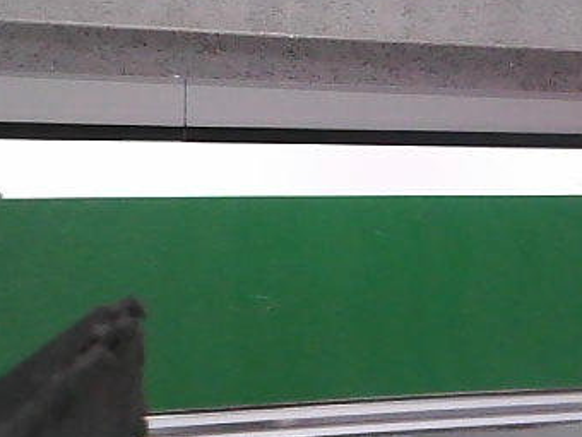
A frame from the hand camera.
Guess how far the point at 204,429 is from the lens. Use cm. 37.1 cm
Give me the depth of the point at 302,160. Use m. 0.643 m
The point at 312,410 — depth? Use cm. 37.3 cm
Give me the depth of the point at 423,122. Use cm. 66.9 cm
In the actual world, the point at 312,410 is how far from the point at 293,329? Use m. 0.047 m
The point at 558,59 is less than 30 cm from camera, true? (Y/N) N
